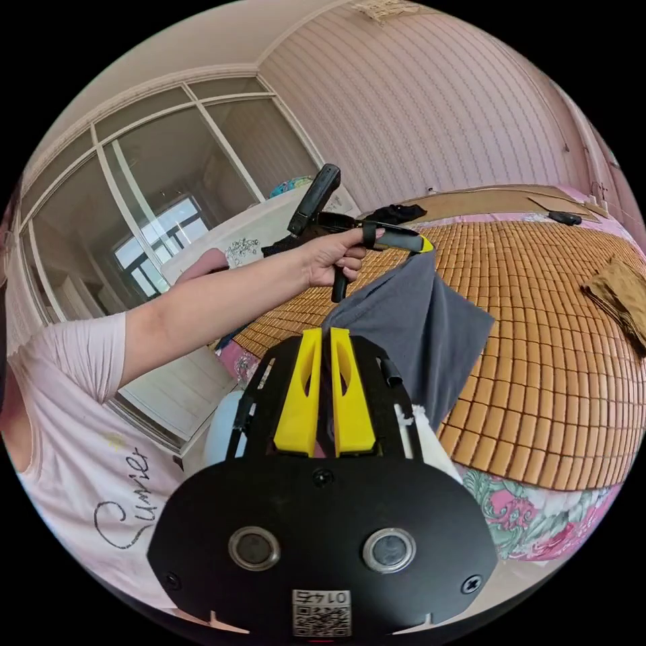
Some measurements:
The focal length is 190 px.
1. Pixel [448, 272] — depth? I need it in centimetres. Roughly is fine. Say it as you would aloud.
Forty-one centimetres
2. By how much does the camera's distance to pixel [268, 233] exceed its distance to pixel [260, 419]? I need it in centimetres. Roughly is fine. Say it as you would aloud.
One hundred fifteen centimetres
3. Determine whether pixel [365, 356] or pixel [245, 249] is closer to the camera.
Pixel [365, 356]
